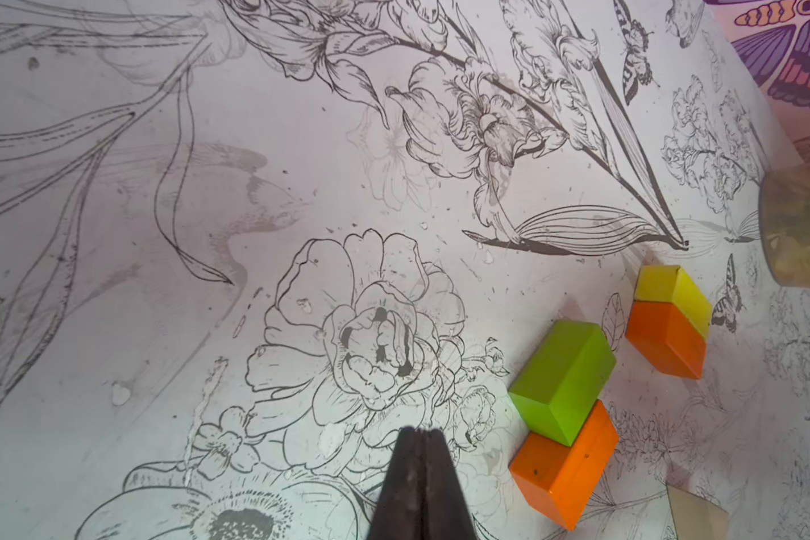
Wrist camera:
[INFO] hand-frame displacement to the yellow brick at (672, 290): Right by 18.5 cm, down by 7.5 cm, forward by 17.3 cm.
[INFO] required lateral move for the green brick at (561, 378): Right.
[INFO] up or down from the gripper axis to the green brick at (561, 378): Down.
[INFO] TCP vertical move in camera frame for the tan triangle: Down.
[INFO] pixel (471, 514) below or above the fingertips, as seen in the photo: Below.
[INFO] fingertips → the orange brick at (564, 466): 14.7 cm.
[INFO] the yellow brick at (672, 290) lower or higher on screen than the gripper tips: Higher.
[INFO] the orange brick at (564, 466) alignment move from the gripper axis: Right by 7.5 cm, down by 10.7 cm.
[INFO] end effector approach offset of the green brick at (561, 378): 9.2 cm.
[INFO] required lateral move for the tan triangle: Right.
